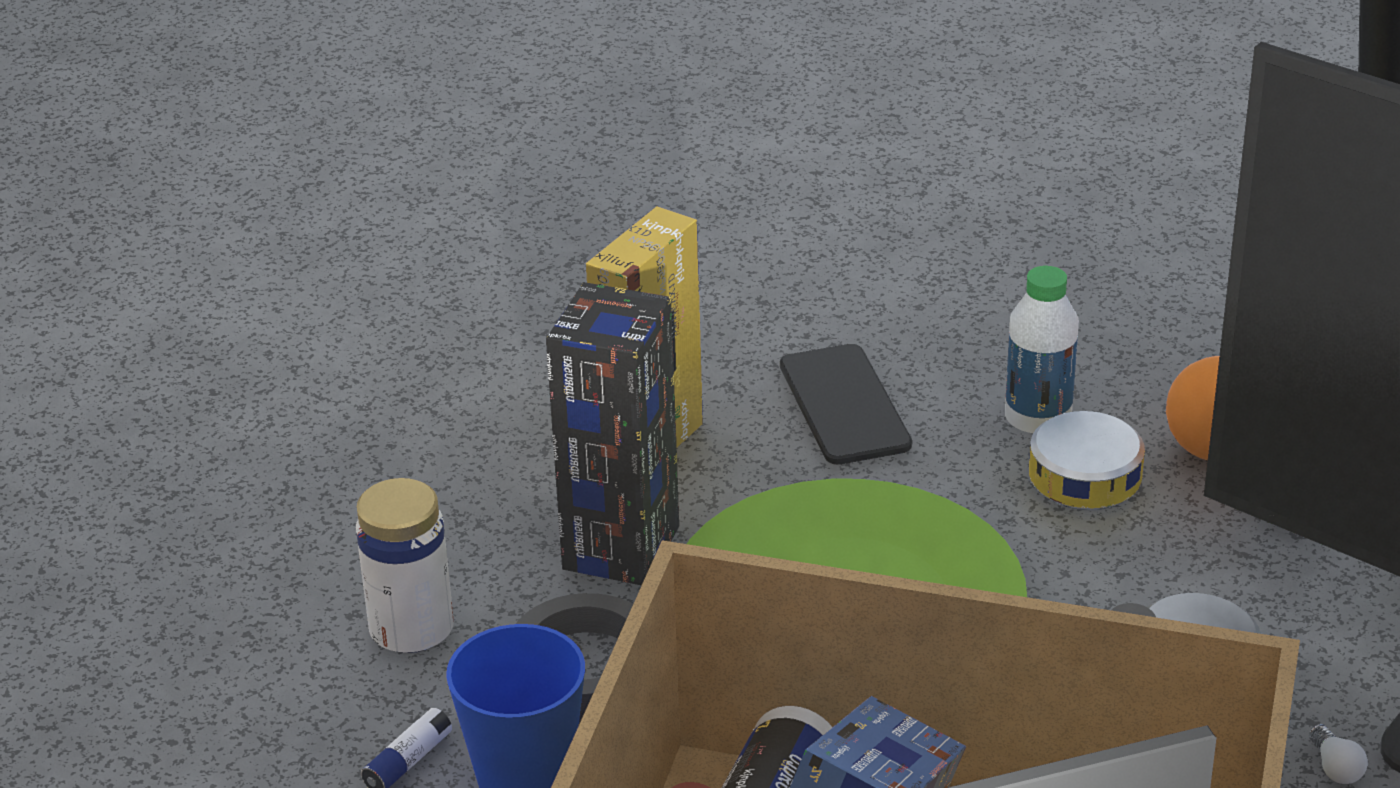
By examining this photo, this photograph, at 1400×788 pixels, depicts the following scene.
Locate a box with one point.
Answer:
(614, 430)

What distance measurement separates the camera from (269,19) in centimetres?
262.5

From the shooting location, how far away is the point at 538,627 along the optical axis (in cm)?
172.4

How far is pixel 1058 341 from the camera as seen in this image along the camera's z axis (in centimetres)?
199.2

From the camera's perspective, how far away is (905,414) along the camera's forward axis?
6.778 ft

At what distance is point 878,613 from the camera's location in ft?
5.42

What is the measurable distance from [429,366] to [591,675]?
0.40 metres

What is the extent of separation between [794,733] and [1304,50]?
1.15 meters

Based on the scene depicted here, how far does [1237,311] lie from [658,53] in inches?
37.32

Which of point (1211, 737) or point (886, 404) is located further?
point (886, 404)

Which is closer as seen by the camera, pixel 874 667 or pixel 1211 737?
pixel 1211 737

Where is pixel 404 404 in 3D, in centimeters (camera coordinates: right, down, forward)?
(-23.5, 0.8, 209.2)

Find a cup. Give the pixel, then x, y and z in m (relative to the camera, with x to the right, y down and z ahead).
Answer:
[517, 686], at (-0.121, 0.194, 1.747)

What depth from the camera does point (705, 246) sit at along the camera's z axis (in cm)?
226.9

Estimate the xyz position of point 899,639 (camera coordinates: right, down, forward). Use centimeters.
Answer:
(12.6, 15.5, 165.9)

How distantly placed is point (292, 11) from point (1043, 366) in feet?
3.25

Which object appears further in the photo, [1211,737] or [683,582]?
[683,582]

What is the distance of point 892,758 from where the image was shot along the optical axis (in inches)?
61.15

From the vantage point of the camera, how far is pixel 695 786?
156.3 centimetres
